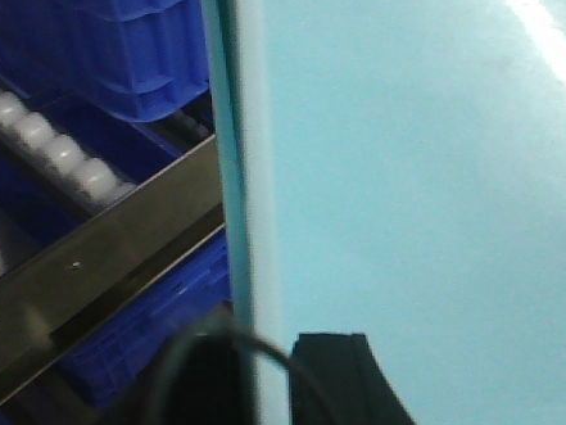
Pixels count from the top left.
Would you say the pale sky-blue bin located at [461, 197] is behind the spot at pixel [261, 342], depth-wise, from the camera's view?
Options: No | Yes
Yes
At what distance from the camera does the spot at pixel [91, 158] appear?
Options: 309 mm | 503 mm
503 mm
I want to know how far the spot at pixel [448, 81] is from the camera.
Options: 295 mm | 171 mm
171 mm
